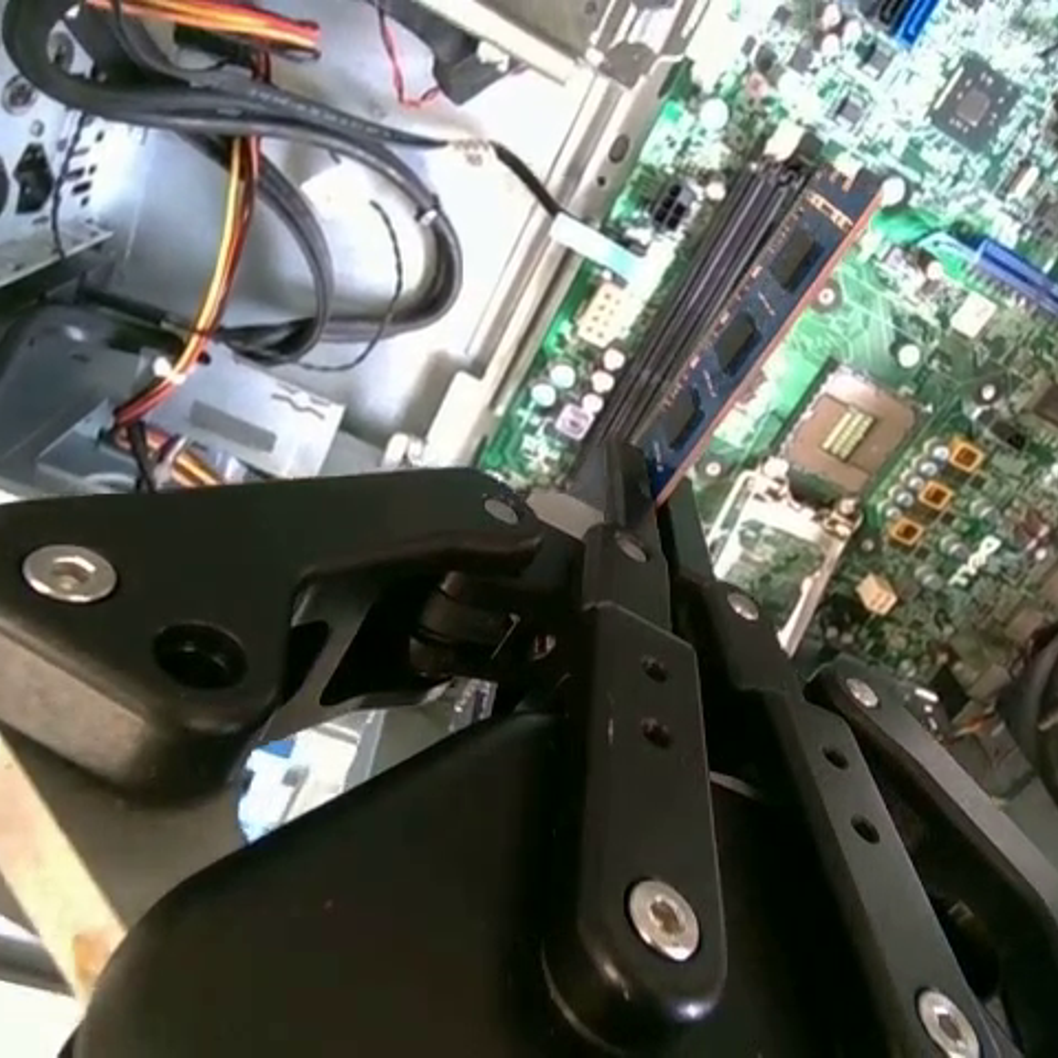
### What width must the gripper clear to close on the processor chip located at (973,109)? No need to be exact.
I'd estimate 1 inch.

